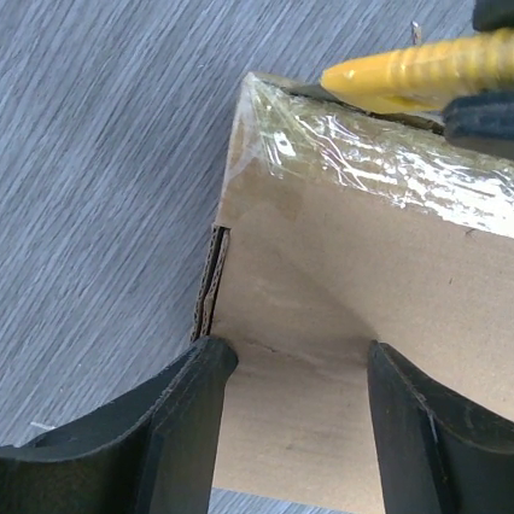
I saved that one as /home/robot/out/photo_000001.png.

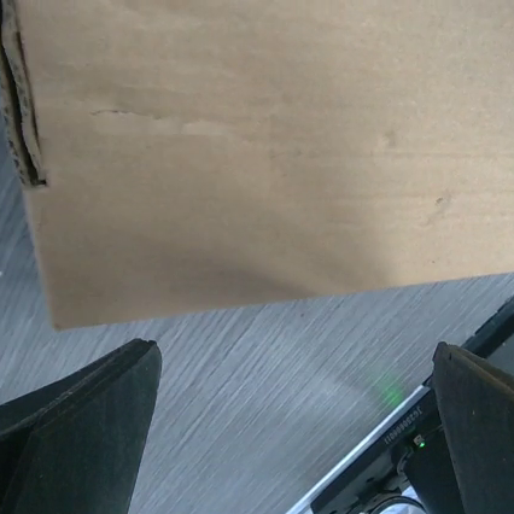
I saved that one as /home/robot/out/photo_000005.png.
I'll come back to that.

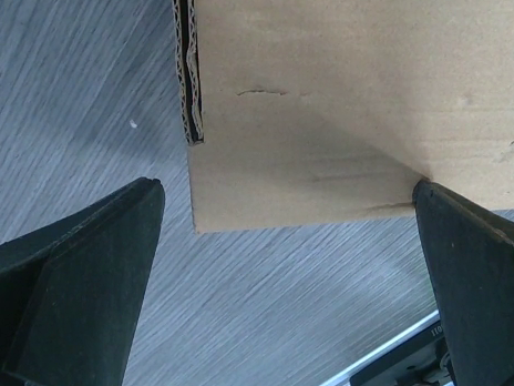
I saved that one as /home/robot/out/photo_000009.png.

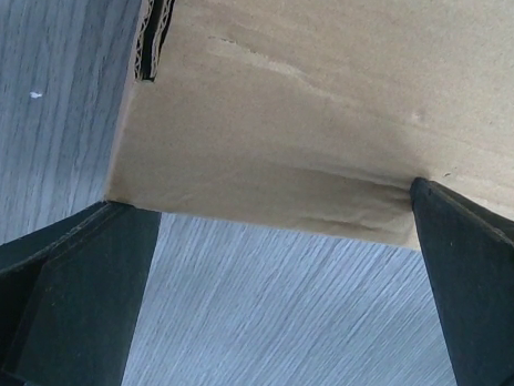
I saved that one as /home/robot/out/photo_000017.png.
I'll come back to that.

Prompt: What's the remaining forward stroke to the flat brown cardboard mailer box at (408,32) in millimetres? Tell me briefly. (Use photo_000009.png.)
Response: The flat brown cardboard mailer box at (408,32): 7 millimeters.

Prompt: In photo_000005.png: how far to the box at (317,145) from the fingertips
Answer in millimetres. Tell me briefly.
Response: 66 millimeters.

